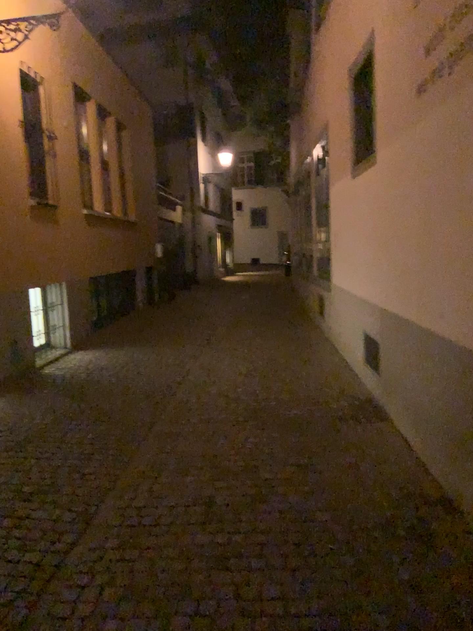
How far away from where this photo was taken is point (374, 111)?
4434mm

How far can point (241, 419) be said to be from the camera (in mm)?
4605

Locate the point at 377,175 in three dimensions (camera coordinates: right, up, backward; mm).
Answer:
(1214, 1145, -4473)

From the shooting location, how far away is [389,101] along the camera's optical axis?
157 inches

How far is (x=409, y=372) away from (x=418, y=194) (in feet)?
4.30

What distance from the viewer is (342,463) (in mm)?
3516

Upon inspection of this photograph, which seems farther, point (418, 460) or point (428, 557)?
point (418, 460)

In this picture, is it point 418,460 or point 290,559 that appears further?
point 418,460

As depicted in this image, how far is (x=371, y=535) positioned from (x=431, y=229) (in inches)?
70.8

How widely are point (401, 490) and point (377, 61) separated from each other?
11.1ft

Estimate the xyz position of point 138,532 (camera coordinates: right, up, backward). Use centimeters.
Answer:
(-53, -122, -285)

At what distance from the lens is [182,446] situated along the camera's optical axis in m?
4.05

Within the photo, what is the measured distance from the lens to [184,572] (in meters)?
2.48

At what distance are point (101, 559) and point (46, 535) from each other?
0.44 m

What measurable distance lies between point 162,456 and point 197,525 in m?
1.05

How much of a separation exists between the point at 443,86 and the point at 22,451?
150 inches

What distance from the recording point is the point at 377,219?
462 cm

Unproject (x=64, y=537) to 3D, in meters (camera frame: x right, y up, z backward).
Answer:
(-0.93, -1.24, -2.84)

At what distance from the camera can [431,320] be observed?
3297 mm

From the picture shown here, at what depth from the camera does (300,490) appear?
3182 mm
